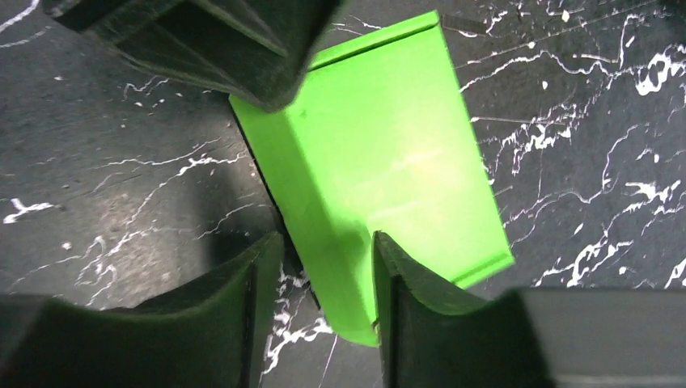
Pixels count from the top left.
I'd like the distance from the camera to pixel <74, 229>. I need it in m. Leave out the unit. 0.145
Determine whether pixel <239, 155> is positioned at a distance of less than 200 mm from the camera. yes
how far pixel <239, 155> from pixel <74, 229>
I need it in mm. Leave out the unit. 74
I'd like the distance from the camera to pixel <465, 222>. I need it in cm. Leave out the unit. 16.9
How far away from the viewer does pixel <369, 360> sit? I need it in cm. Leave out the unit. 19.4
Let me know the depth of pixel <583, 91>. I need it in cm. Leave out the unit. 23.7
